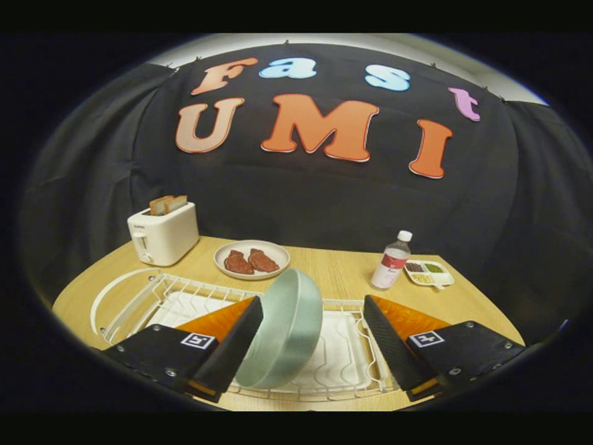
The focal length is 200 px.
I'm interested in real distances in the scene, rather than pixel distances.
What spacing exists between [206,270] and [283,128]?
0.512 m

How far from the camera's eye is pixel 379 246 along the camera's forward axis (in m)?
0.660

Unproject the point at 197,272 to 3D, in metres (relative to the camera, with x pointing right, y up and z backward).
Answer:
(-0.242, -0.136, -0.438)

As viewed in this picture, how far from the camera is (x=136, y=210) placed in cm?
67.0

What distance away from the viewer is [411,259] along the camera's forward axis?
0.618m

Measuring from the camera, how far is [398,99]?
1.607 ft

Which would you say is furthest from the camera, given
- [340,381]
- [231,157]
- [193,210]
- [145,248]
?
[231,157]

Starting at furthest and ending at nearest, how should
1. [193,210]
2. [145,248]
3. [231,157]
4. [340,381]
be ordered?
[231,157] > [193,210] > [145,248] > [340,381]

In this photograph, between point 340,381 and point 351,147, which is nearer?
point 340,381

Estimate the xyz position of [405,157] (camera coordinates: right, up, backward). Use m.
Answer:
(0.348, 0.247, -0.555)

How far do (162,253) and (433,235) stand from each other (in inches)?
34.31

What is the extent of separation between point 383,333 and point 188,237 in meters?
0.558

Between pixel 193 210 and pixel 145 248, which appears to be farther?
pixel 193 210

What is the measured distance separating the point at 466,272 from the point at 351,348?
795 mm

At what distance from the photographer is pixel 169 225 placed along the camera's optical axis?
0.418m

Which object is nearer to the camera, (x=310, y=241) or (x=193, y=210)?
(x=193, y=210)

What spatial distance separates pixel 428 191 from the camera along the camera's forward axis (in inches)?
22.96

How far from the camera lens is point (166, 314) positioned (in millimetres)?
271

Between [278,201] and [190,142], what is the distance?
414 millimetres

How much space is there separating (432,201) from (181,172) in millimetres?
908

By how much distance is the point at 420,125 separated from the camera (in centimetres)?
50.9

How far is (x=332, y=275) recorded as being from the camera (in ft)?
1.634

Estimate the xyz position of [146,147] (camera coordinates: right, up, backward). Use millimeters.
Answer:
(-630, 365, -611)
